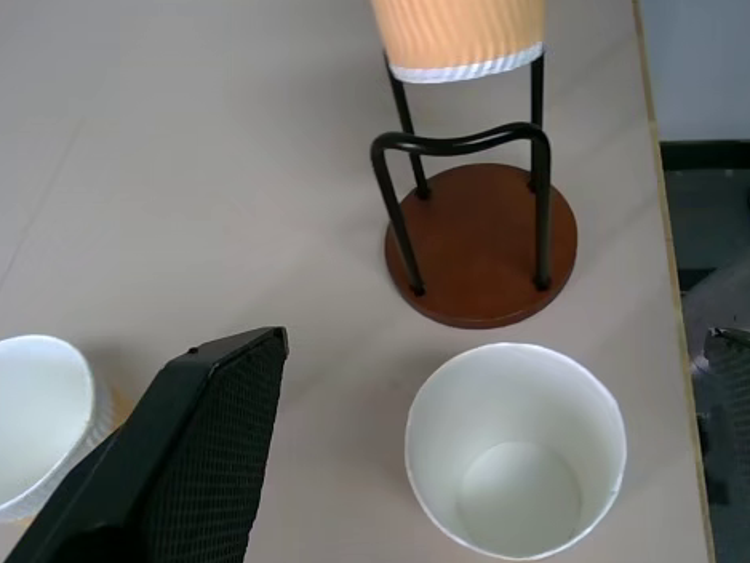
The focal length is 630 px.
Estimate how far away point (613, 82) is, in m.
0.40
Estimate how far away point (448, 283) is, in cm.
33.5
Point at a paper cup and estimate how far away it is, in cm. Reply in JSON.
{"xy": [514, 432], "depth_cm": 28.2}
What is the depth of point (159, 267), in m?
0.38
